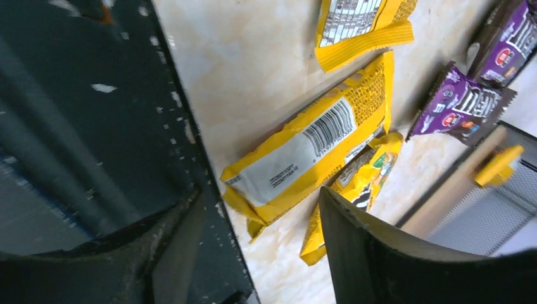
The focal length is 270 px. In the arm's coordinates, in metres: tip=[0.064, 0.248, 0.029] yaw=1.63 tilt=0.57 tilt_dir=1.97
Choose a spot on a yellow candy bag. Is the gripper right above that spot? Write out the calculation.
Yellow candy bag: at (271, 180)
Spot straight below the gripper: (261, 191)
Error right in the image ~ 0.001 m
Error up in the image ~ 0.015 m
Image right, in the arm's axes = (cos(yaw), sin(yaw)) = (cos(1.63), sin(1.63)) = (-0.059, 0.998)
Image up, in the arm's axes = (-sin(yaw), cos(yaw)) = (-0.998, -0.059)
Move = error right * image right + error up * image up = 0.001 * (-0.059, 0.998) + 0.015 * (-0.998, -0.059) = (-0.015, 0.000) m
Goal = tip + move = (0.064, 0.248) + (-0.015, 0.000) = (0.049, 0.248) m
Length of the move = sqrt((-0.015)**2 + 0.000**2) = 0.015 m
Lined up (within 0.02 m)? 0.015 < 0.02, so yes
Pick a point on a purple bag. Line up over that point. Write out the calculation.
Purple bag: at (465, 107)
Spot straight below the gripper: (261, 191)
Error right in the image ~ 0.186 m
Error up in the image ~ 0.001 m
Image right, in the arm's axes = (cos(yaw), sin(yaw)) = (cos(1.63), sin(1.63)) = (-0.059, 0.998)
Image up, in the arm's axes = (-sin(yaw), cos(yaw)) = (-0.998, -0.059)
Move = error right * image right + error up * image up = 0.186 * (-0.059, 0.998) + 0.001 * (-0.998, -0.059) = (-0.012, 0.186) m
Goal = tip + move = (0.064, 0.248) + (-0.012, 0.186) = (0.052, 0.434) m
Length of the move = sqrt((-0.012)**2 + 0.186**2) = 0.186 m
Lined up already (within 0.02 m)? 0.186 >= 0.02, so no
